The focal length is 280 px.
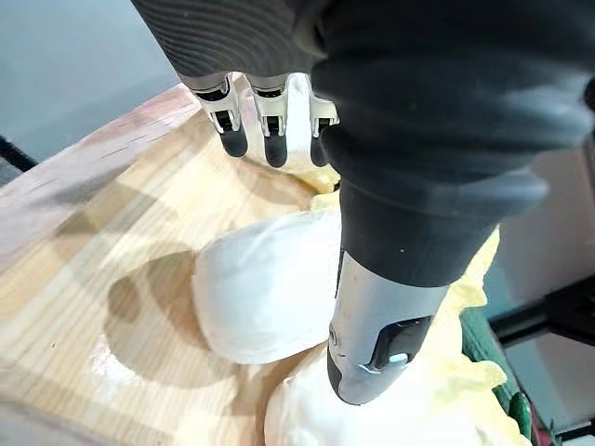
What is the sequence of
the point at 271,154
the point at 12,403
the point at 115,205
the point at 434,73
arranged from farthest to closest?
the point at 271,154, the point at 115,205, the point at 12,403, the point at 434,73

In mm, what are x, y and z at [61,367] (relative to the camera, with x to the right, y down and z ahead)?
(-97, 54, 111)

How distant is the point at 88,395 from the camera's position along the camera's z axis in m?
0.12

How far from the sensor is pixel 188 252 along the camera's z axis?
0.18 meters

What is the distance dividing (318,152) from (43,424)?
17.8 cm

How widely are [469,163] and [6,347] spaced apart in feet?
0.52

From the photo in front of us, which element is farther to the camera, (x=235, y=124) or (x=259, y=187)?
(x=259, y=187)

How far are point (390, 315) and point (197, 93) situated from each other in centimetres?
12.2

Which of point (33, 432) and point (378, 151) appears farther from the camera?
point (33, 432)

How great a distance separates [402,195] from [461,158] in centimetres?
1.2

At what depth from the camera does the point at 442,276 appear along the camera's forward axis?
69 mm

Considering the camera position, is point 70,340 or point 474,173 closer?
point 474,173

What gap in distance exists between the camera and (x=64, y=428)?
0.10m

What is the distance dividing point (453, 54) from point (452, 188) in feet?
0.07

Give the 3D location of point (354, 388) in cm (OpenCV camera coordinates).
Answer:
(1.7, 5.3, 9.5)

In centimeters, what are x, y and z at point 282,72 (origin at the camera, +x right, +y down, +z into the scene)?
(-0.7, -5.0, 8.9)

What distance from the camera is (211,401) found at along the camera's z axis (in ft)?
0.51

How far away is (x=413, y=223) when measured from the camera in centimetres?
6.0

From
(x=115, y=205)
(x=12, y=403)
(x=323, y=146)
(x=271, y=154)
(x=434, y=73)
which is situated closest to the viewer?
(x=434, y=73)

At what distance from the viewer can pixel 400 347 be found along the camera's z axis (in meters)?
0.08

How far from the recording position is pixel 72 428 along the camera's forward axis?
107 millimetres

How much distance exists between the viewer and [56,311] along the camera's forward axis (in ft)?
0.38

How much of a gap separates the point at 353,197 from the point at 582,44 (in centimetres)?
4.3
